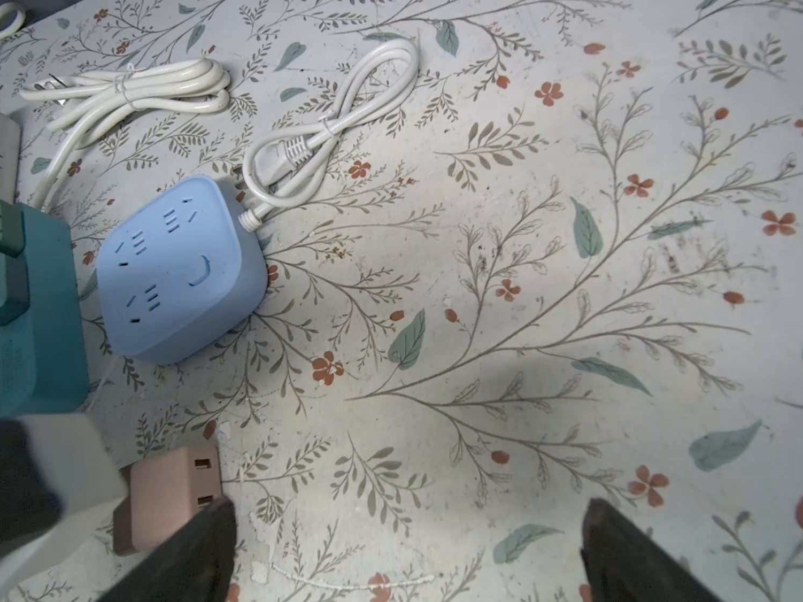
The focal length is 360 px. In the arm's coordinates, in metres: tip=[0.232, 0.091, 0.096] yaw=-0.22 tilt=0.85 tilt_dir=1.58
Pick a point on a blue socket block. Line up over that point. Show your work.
Blue socket block: pixel (31, 355)
Going straight down, the gripper lands at: (451, 488)
Error right in the picture ≈ -0.258 m
Error up in the picture ≈ 0.070 m
Picture right, in the arm's axes = (cos(yaw), sin(yaw)) = (cos(-0.22), sin(-0.22)) = (0.976, -0.218)
Picture up, in the arm's axes = (-sin(yaw), cos(yaw)) = (0.218, 0.976)
Move = error right * picture right + error up * picture up = -0.258 * (0.976, -0.218) + 0.070 * (0.218, 0.976) = (-0.237, 0.125) m
New position = tip + move = (0.232, 0.091) + (-0.237, 0.125) = (-0.005, 0.216) m
Length of the move = sqrt((-0.237)^2 + 0.125^2) = 0.268 m
Already lined up (within 0.02 m)? 0.268 >= 0.02, so no
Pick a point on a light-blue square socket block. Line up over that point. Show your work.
Light-blue square socket block: pixel (180, 263)
Going straight down, the gripper lands at: (451, 488)
Error right in the picture ≈ -0.154 m
Error up in the picture ≈ 0.117 m
Picture right, in the arm's axes = (cos(yaw), sin(yaw)) = (cos(-0.22), sin(-0.22)) = (0.976, -0.218)
Picture up, in the arm's axes = (-sin(yaw), cos(yaw)) = (0.218, 0.976)
Move = error right * picture right + error up * picture up = -0.154 * (0.976, -0.218) + 0.117 * (0.218, 0.976) = (-0.125, 0.148) m
New position = tip + move = (0.232, 0.091) + (-0.125, 0.148) = (0.107, 0.239) m
Length of the move = sqrt((-0.125)^2 + 0.148^2) = 0.194 m
Already lined up (within 0.02 m)? 0.194 >= 0.02, so no
